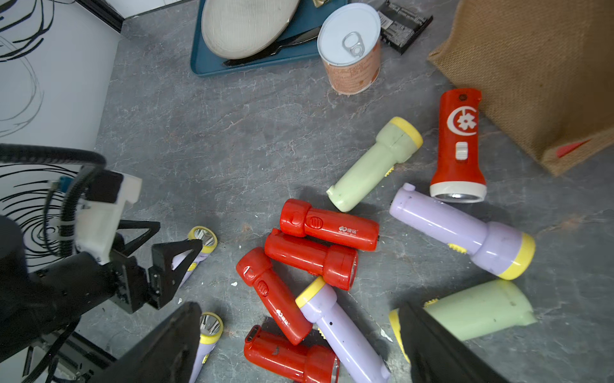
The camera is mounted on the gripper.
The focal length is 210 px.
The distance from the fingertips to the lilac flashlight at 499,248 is 21 centimetres.
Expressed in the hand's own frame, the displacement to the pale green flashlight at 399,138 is 11 centimetres to the right, 3 centimetres up and 17 centimetres forward.
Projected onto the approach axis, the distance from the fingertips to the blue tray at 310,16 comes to 37 centimetres.
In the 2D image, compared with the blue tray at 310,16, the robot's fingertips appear lower.
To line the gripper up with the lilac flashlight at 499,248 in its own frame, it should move 18 centimetres to the right and 4 centimetres down.
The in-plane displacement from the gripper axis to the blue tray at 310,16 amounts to 1 centimetre to the right and 17 centimetres up.
